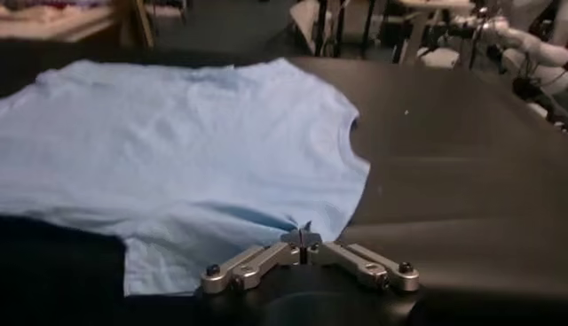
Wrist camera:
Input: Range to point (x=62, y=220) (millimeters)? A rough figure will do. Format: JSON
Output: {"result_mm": 242}
